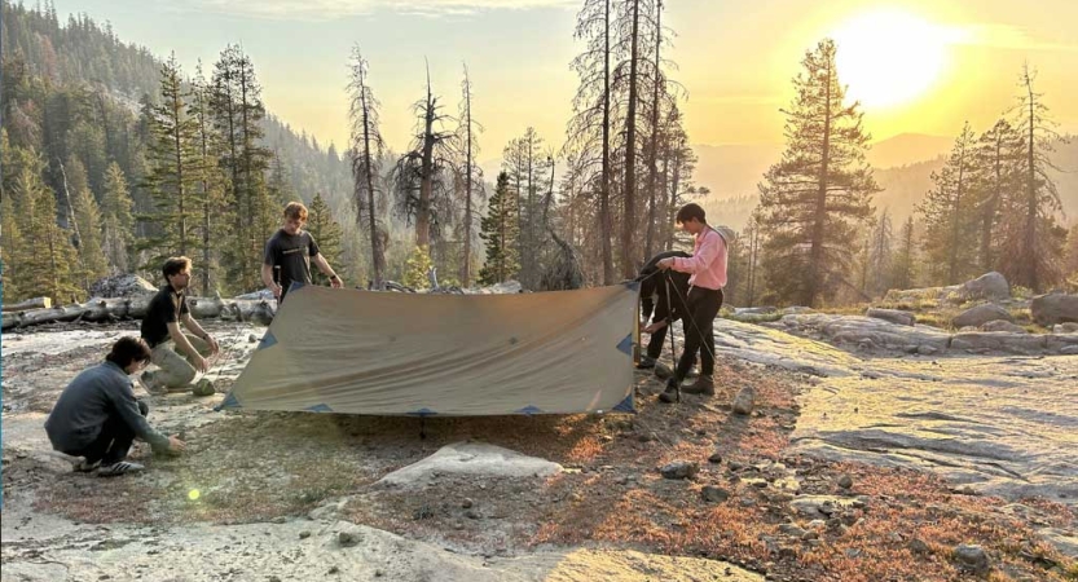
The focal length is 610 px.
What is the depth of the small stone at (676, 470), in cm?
545.3
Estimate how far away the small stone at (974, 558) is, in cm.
399.2
